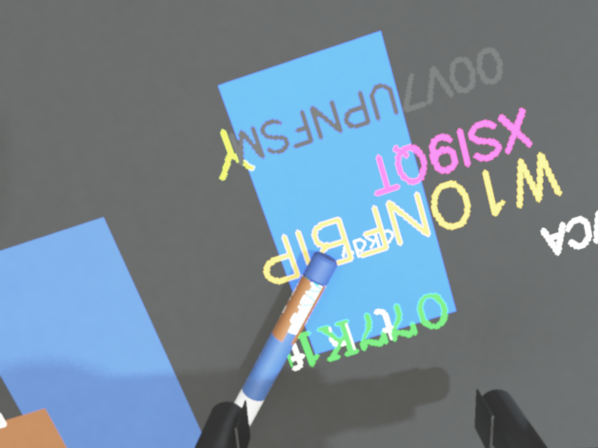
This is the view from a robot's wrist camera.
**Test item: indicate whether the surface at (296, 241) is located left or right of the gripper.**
Should be left.

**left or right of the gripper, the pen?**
Left.

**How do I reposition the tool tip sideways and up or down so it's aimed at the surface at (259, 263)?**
1.5 inches left and 2.0 inches up in the end effector's frame.

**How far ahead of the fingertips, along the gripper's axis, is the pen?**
That'd be 0.5 inches.

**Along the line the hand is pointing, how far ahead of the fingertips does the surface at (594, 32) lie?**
Approx. 1.0 inches.

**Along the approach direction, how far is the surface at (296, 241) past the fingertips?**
The surface at (296, 241) is 0.9 inches ahead.

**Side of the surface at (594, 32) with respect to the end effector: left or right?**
right

